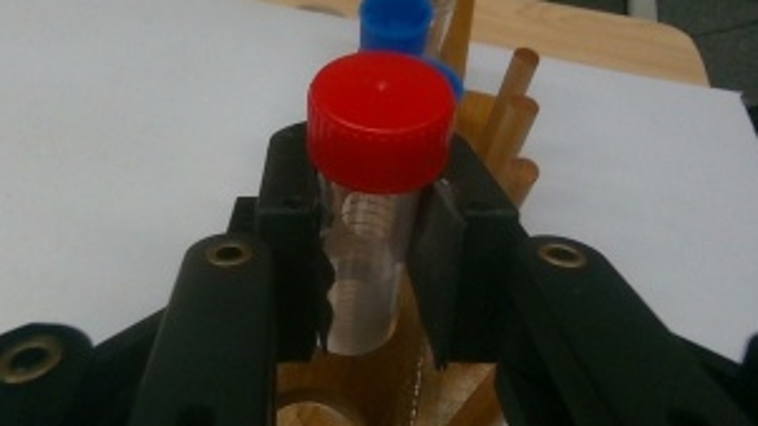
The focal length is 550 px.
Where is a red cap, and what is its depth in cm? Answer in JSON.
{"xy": [381, 97], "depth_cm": 8.1}
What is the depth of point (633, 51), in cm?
35.6
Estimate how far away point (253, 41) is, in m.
0.322
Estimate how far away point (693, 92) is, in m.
0.298
